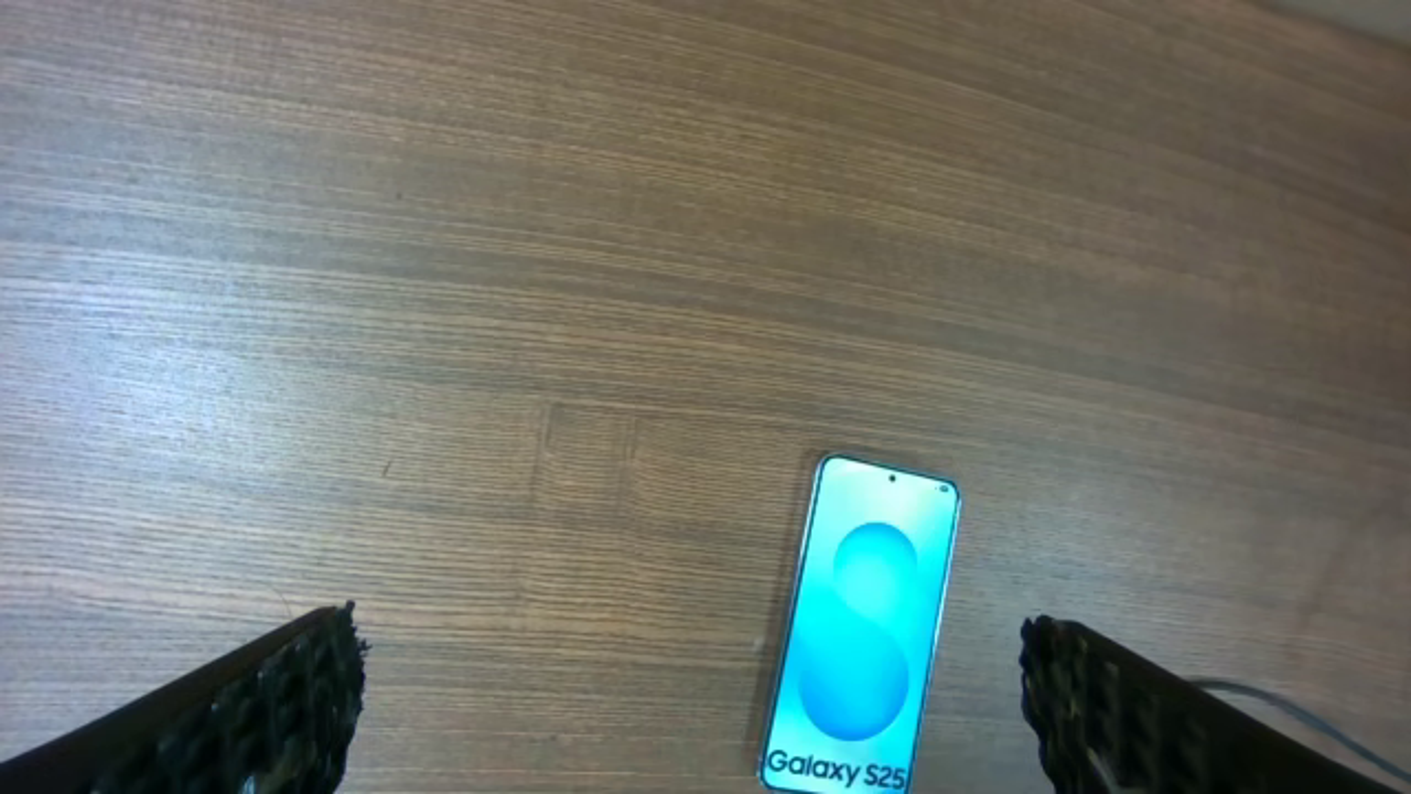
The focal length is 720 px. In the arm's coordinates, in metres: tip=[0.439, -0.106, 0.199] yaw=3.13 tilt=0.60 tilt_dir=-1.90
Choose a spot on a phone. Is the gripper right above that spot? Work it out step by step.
Phone: pixel (885, 510)
Spot straight below the gripper: (596, 532)
Offset right in the image ≈ 0.127 m
Offset up in the image ≈ 0.009 m
Image right, in the arm's axes = (cos(yaw), sin(yaw)) = (cos(3.13), sin(3.13)) = (-1.000, 0.012)
Image up, in the arm's axes = (-sin(yaw), cos(yaw)) = (-0.012, -1.000)
Move = offset right · image right + offset up · image up = 0.127 · (-1.000, 0.012) + 0.009 · (-0.012, -1.000) = (-0.127, -0.007) m
New position = tip + move = (0.439, -0.106) + (-0.127, -0.007) = (0.312, -0.113) m
Length of the move = √((-0.127)² + (-0.007)²) = 0.127 m
Lined up (within 0.02 m)? 0.127 ≥ 0.02, so no
